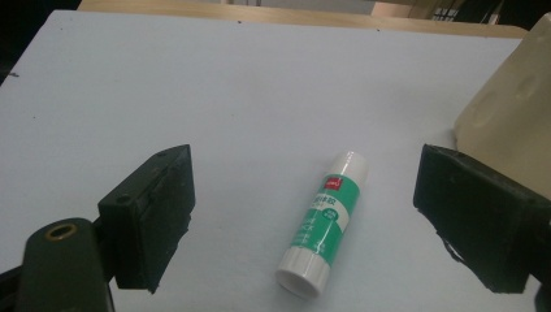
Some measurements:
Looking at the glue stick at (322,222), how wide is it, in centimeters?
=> I'd say 2.4 cm.
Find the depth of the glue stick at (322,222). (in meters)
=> It's about 0.154 m away.
